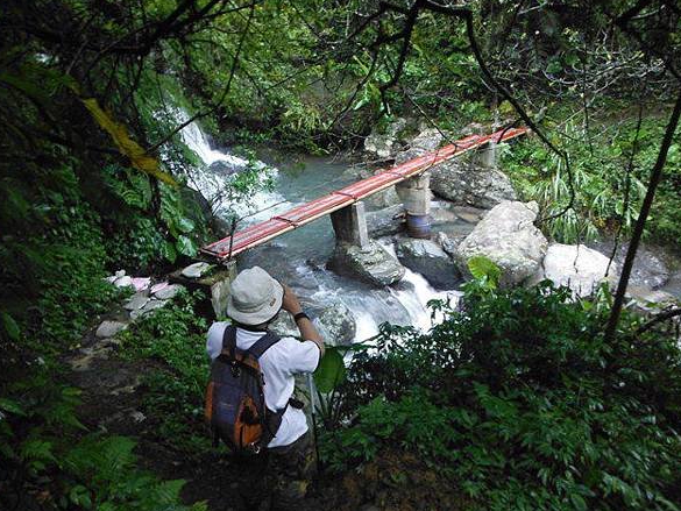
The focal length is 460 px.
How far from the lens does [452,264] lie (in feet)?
31.1

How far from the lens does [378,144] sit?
48.2 feet

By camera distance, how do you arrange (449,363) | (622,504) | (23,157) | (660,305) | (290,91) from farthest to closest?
(290,91)
(660,305)
(449,363)
(622,504)
(23,157)

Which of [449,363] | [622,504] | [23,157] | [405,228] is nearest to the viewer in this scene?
[23,157]

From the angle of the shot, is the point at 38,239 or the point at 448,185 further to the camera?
the point at 448,185

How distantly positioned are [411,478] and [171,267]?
561 cm

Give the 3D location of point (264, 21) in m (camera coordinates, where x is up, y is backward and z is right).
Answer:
(2.19, -4.29, -0.71)

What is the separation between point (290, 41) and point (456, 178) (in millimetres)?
8365

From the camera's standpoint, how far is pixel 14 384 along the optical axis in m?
2.05

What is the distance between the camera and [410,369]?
3.62 metres

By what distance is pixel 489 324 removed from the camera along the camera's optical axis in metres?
3.55

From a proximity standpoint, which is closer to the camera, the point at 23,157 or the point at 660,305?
the point at 23,157

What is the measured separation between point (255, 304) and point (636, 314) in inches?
137

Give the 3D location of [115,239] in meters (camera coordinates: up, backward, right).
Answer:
(0.25, -6.88, -3.39)

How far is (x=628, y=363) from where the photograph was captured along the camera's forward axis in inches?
128

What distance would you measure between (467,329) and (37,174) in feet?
9.81

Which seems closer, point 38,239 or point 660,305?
point 38,239

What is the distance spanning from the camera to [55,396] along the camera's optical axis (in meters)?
2.11

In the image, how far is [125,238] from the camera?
691 centimetres

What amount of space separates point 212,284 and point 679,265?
9.73 m

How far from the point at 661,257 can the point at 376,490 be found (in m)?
10.2

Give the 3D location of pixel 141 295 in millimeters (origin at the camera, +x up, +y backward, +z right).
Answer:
(-542, -6247, -2726)

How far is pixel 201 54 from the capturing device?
15.6ft
